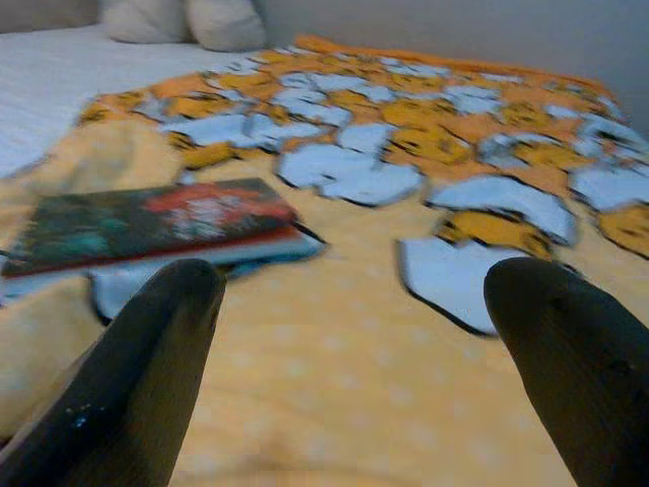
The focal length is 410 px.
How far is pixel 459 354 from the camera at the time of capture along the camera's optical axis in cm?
23.9

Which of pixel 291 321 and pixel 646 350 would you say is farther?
pixel 291 321

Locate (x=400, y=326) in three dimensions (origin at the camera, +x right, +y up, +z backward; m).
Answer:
(0.048, -0.054, -0.257)

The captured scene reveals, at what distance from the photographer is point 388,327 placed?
10.07 inches

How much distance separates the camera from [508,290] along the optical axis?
93 mm

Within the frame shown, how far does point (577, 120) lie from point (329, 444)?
71.4 centimetres

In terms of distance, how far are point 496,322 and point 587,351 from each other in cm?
3.4

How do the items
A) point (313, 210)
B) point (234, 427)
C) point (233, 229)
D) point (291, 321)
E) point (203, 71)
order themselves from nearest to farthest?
1. point (234, 427)
2. point (291, 321)
3. point (233, 229)
4. point (313, 210)
5. point (203, 71)

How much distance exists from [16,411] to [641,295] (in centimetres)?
38.8

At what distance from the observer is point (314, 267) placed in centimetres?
30.4

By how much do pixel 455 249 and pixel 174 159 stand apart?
0.962ft

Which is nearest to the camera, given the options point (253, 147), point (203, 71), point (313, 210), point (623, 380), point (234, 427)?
point (623, 380)

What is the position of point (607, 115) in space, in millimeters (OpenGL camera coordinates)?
(535, 236, -768)

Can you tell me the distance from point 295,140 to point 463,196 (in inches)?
9.31

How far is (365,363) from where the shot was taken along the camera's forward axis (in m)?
0.231

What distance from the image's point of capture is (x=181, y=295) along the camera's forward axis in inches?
3.07

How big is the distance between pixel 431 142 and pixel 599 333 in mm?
523

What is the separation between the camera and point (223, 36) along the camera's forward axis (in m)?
1.058

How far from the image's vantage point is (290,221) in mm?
311

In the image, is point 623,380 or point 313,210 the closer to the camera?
point 623,380

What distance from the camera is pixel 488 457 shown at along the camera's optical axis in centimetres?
18.9

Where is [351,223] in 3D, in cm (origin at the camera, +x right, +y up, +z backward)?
(2.4, 1.4, -35.8)
